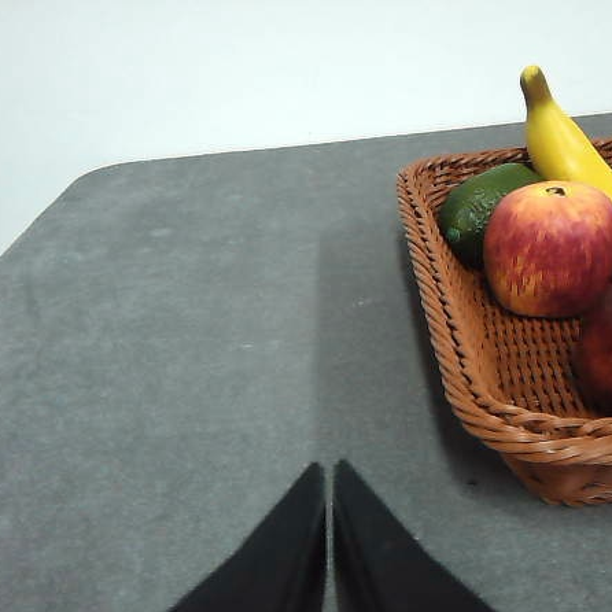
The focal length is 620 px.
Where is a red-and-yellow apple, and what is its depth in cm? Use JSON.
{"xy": [553, 229], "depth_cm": 31.1}
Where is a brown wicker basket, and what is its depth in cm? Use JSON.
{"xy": [504, 362], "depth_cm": 31.9}
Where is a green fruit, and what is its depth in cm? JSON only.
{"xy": [464, 213], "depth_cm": 37.7}
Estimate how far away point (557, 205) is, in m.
0.32
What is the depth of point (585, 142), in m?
0.39
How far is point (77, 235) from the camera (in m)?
0.55
